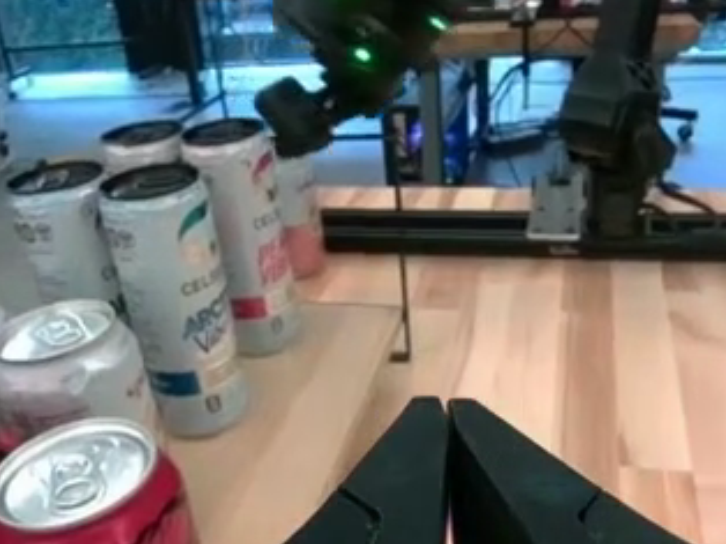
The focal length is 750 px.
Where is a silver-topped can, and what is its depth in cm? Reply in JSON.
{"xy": [158, 209], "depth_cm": 39.1}
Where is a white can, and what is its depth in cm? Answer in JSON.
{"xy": [223, 144], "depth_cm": 47.4}
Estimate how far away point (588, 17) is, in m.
2.061
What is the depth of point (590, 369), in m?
0.563
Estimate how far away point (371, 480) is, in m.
0.078
